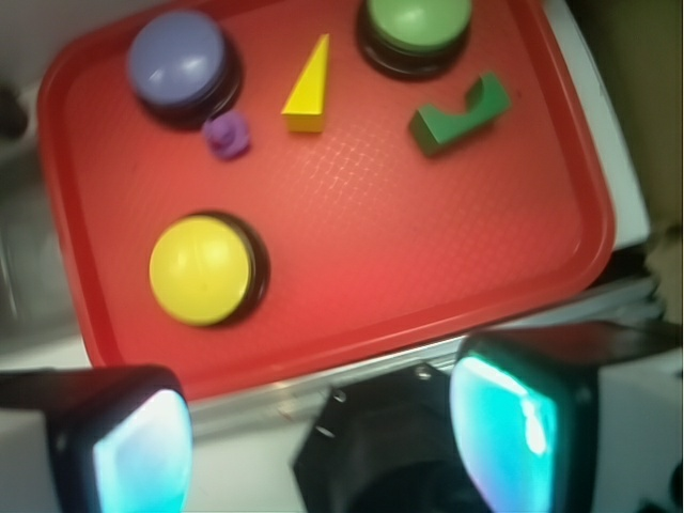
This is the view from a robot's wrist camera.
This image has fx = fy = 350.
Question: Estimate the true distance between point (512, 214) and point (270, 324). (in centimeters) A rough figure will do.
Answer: 20

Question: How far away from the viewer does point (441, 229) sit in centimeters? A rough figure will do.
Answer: 26

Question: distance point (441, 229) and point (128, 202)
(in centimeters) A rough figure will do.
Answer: 24

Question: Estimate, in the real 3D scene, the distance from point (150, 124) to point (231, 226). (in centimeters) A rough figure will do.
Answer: 12

